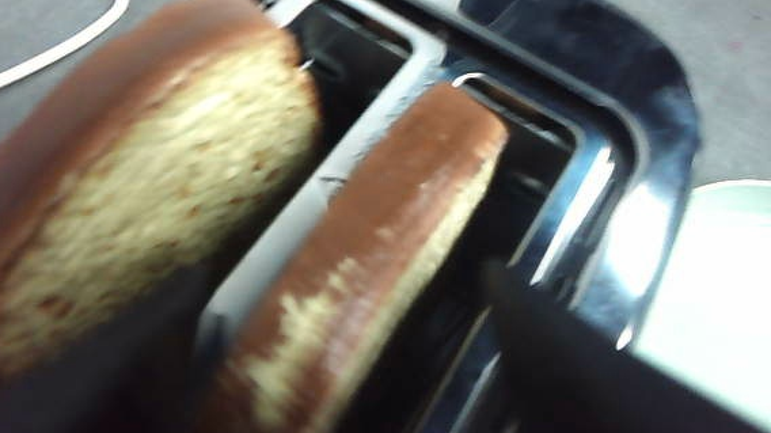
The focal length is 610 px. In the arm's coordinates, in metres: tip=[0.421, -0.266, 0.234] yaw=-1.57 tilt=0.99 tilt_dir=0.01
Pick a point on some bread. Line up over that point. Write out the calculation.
Bread: pixel (371, 251)
Spot straight below the gripper: (351, 277)
Offset right in the image: about 0.003 m
Offset up in the image: about -0.004 m
Image right, in the arm's axes = (cos(yaw), sin(yaw)) = (cos(-1.57), sin(-1.57)) = (0.001, -1.000)
Image up, in the arm's axes = (-sin(yaw), cos(yaw)) = (1.000, 0.001)
Move = offset right * image right + offset up * image up = 0.003 * (0.001, -1.000) + (-0.004) * (1.000, 0.001) = (-0.004, -0.003) m
Target = tip + move = (0.421, -0.266) + (-0.004, -0.003) = (0.417, -0.269) m
Distance to move = sqrt((-0.004)^2 + (-0.003)^2) = 0.005 m
Already lined up (within 0.02 m)? 0.005 < 0.02, so yes
